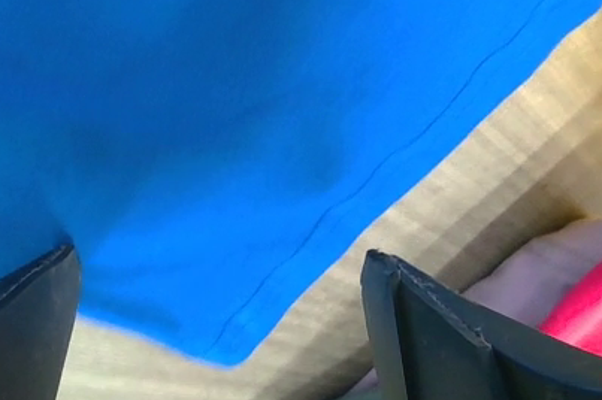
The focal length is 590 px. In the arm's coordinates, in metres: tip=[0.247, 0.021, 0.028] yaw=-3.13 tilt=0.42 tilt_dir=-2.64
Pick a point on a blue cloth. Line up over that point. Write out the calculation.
Blue cloth: pixel (177, 51)
Going straight down, the gripper lands at: (200, 224)
Error right in the picture ≈ -0.003 m
Error up in the picture ≈ 0.052 m
Picture right, in the arm's axes = (cos(yaw), sin(yaw)) = (cos(-3.13), sin(-3.13)) = (-1.000, -0.012)
Picture up, in the arm's axes = (-sin(yaw), cos(yaw)) = (0.012, -1.000)
Move = error right × picture right + error up × picture up = -0.003 × (-1.000, -0.012) + 0.052 × (0.012, -1.000) = (0.004, -0.052) m
Goal = tip + move = (0.247, 0.021) + (0.004, -0.052) = (0.251, -0.031) m
Length of the move = √(0.004² + (-0.052)²) = 0.052 m
Lined up already (within 0.02 m)? 0.052 ≥ 0.02, so no
